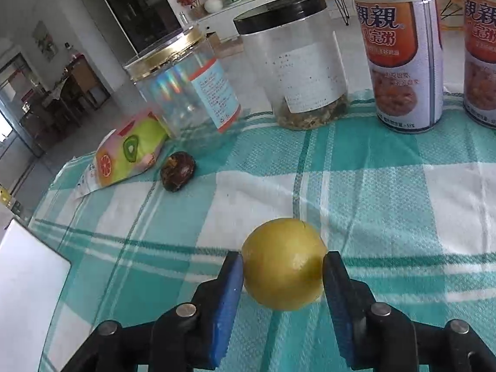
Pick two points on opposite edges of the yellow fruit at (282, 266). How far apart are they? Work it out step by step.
Physical span ≈ 4.4 cm
Endpoints: (278, 310), (287, 217)
Apparent span = √((287 − 278)² + (310 − 217)²) = 93 px
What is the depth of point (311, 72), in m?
0.207
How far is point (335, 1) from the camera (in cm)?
177.7
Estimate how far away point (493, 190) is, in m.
0.142
